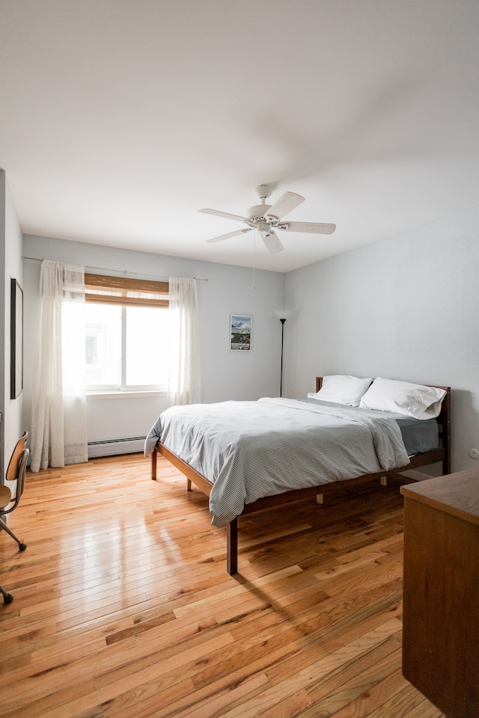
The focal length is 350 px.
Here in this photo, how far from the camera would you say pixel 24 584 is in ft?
6.47

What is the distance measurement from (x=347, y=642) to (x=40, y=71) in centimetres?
306

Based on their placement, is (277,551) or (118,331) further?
(118,331)

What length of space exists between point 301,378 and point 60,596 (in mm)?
4077

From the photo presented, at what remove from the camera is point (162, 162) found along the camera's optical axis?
2439mm

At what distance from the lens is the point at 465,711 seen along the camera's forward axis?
43.7 inches

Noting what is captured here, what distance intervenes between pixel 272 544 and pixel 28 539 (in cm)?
172

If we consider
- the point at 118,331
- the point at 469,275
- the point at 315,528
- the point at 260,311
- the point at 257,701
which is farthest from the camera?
the point at 260,311

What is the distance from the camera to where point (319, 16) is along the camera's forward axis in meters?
1.38

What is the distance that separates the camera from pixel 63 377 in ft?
13.3

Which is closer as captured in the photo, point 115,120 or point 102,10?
point 102,10

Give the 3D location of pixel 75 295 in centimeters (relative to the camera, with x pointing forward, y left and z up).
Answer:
(412, 195, 75)

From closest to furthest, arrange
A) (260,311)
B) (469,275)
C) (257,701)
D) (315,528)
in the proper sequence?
(257,701)
(315,528)
(469,275)
(260,311)

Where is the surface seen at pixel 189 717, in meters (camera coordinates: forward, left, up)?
(1.25, 0.18, -1.29)

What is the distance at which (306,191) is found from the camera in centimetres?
285

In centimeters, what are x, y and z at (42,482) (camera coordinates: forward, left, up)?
(354, 202, -126)

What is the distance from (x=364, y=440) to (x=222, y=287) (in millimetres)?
3204

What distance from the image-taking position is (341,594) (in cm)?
190

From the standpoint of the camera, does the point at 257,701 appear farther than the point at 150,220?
No

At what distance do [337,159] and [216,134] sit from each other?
85 centimetres

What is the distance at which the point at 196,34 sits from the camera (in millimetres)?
1456

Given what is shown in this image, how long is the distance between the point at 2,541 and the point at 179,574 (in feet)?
4.46

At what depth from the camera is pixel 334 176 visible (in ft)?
8.51
